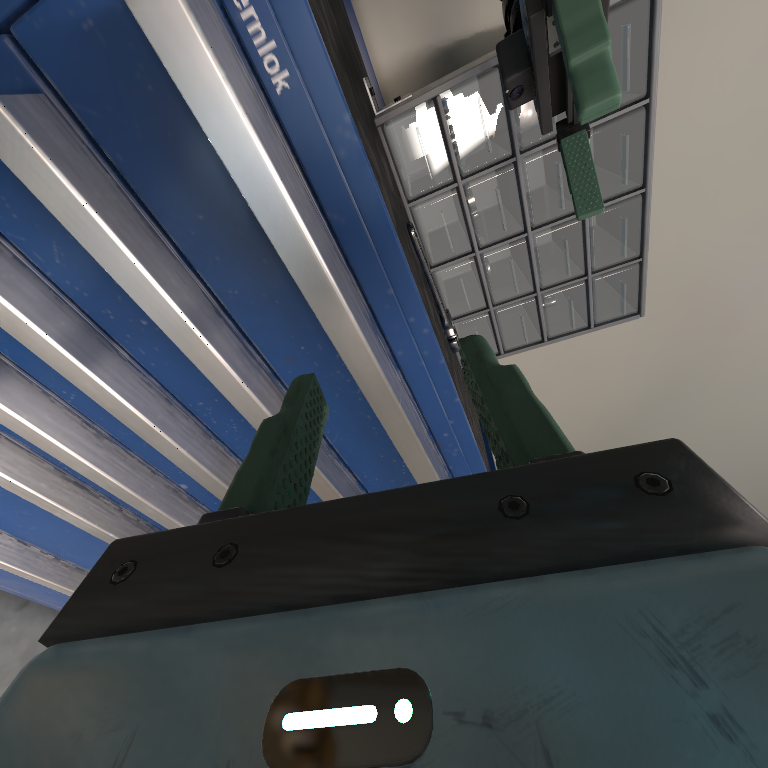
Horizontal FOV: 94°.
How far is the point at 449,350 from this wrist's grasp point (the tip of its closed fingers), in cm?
38.0

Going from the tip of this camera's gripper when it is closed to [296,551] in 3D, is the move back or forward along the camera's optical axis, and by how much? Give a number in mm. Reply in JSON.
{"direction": "back", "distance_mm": 93}

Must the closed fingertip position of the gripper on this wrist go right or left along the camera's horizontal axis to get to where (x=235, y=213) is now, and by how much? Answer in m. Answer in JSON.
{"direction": "left", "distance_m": 0.099}

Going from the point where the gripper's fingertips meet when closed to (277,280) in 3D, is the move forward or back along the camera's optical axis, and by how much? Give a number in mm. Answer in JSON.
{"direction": "forward", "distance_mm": 109}

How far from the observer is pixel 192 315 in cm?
25.2

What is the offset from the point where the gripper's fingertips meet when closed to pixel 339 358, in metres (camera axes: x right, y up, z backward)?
(-0.041, 0.018, -0.153)

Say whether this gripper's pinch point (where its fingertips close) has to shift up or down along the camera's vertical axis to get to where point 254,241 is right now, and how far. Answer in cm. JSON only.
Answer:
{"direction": "up", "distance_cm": 9.4}

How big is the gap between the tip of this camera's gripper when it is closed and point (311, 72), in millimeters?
167

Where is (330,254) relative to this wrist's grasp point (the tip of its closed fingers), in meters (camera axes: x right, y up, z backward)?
(-0.037, 0.081, -0.079)

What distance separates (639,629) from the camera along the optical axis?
0.127 feet

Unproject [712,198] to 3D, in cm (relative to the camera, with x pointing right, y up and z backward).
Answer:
(57.9, 32.7, -62.7)

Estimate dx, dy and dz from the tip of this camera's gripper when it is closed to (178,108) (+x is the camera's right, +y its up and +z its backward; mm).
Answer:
(-116, 149, -45)

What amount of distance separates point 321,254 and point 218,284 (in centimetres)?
9.8

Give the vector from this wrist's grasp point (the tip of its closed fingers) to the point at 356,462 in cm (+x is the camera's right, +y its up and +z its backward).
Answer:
(-3.3, -9.2, -24.7)

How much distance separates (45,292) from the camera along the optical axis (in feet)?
0.878

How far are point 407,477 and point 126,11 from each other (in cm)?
40.7

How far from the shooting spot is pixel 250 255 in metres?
0.250

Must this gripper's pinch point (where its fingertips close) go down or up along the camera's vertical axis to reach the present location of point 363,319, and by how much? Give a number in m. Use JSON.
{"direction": "up", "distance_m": 0.044}

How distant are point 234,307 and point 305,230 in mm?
105

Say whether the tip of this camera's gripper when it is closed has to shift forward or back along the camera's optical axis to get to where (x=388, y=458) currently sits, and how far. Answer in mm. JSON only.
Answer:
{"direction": "forward", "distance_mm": 240}
